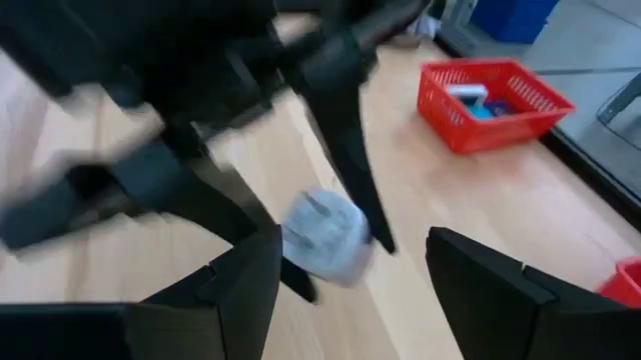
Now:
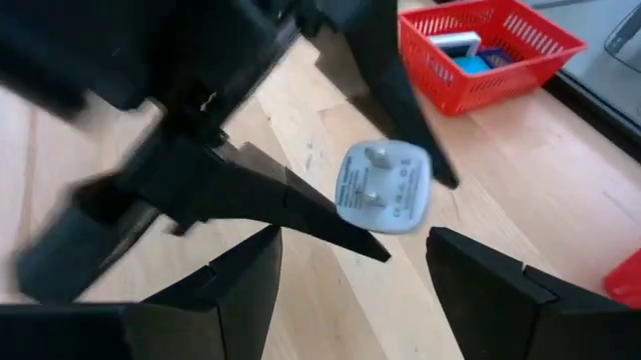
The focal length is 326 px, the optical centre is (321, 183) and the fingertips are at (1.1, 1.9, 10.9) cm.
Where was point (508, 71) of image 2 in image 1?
[510, 121]
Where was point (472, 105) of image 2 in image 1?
[477, 147]
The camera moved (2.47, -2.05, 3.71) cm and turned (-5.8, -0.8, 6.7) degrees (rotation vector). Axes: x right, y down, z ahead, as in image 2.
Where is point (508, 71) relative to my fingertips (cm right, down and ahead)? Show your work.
Same point in image 1: (510, 121)
Lens distortion: small
Without the rotation = (510, 121) rotated by (5.8, 0.8, -6.7) degrees = (511, 62)
Disparity in y = 62 − 71 = -9 px, too small to triangulate
Depth ≈ 28.5 cm
Right of the camera ≈ 16.5 cm
Down from the camera ≈ -9.9 cm
From the fingertips = (right, down, depth) − fingertips = (16.5, -9.9, 28.5) − (1.1, 1.9, 10.9) = (15.4, -11.8, 17.6) cm
Is that point where the fingertips would close? no
